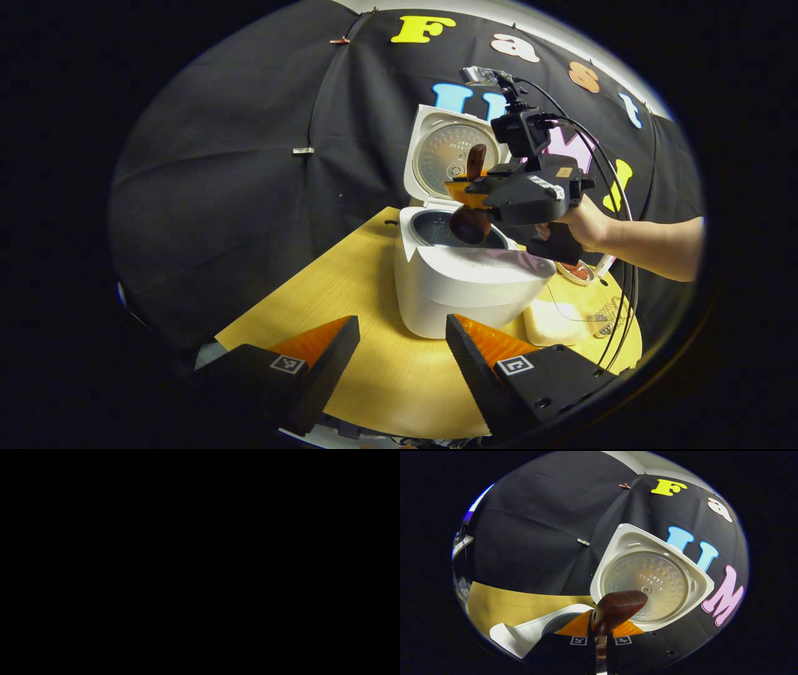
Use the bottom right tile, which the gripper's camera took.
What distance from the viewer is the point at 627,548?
18.7 cm

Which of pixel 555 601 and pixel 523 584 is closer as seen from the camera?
pixel 555 601

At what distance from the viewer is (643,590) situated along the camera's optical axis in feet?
0.59

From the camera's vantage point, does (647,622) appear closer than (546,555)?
Yes

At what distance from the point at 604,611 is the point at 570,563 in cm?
87.7

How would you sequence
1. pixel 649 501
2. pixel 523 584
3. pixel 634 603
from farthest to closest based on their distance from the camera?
pixel 523 584, pixel 649 501, pixel 634 603

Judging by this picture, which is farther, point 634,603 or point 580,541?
point 580,541

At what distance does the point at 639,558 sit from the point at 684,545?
19.37 inches

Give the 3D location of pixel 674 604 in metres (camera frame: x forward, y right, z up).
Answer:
(0.142, 0.149, -0.087)

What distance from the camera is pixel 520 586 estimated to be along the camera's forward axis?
743 millimetres

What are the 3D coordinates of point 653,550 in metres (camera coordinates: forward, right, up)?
(0.153, 0.093, 0.029)

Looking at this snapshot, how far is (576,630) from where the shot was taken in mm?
77

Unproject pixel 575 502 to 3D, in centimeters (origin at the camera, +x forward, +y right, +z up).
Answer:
(59.2, -18.1, 53.2)

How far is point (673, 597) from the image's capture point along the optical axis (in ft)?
0.47

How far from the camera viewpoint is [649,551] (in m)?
0.16

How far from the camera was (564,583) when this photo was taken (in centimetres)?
94.9

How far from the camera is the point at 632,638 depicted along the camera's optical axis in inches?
2.37

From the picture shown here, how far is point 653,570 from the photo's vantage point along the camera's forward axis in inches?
6.54

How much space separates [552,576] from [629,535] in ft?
2.94

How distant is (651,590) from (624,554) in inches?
3.79

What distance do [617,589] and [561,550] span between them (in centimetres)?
70.3

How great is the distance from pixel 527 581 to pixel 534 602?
664 millimetres

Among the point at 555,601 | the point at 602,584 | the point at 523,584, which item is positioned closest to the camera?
the point at 602,584
